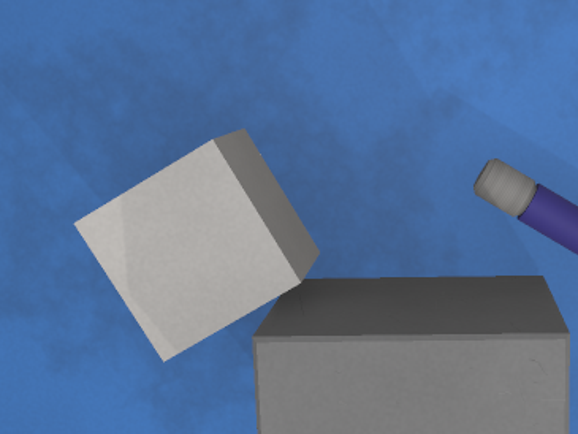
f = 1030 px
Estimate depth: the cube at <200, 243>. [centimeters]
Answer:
17.2 cm
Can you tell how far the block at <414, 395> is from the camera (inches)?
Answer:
6.0 in
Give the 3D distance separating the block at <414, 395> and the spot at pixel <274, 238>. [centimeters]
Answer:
3.6 cm
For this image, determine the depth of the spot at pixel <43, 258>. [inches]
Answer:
8.1 in
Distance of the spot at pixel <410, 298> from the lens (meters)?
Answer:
0.177 m
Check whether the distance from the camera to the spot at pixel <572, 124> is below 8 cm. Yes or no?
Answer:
No
